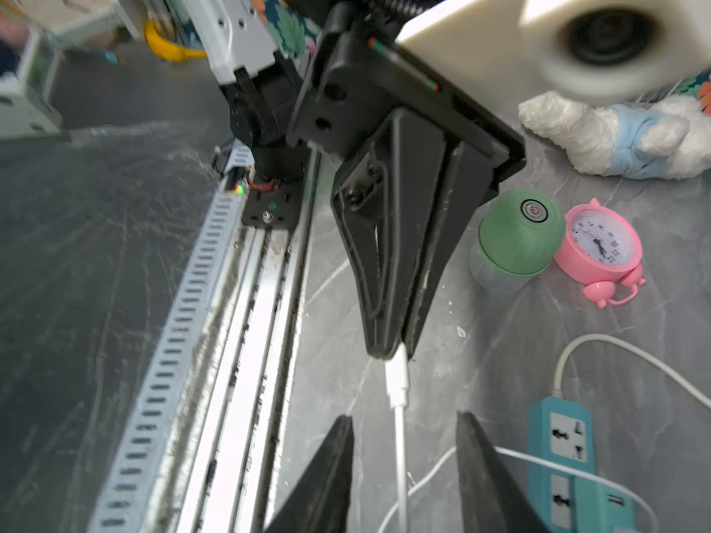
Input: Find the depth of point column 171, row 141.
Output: That's 53.6 cm.
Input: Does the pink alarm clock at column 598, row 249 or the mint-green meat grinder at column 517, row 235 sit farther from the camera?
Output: The pink alarm clock.
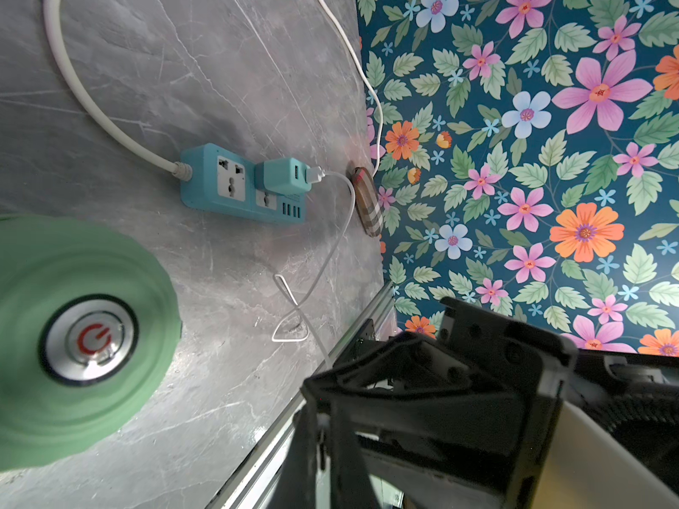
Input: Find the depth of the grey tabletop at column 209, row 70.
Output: That's 28.2 cm.
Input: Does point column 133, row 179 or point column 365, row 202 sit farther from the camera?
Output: Point column 365, row 202.
